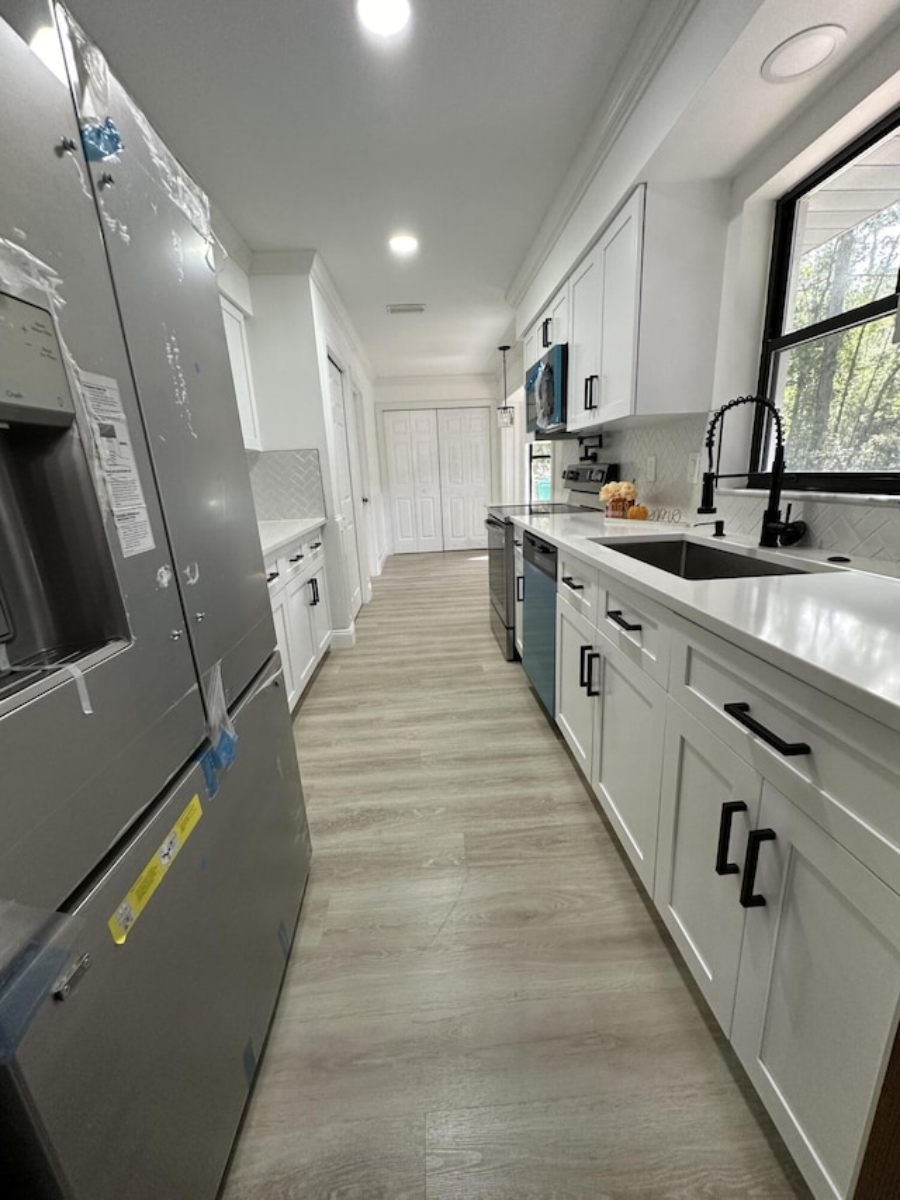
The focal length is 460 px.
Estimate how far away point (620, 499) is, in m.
2.508
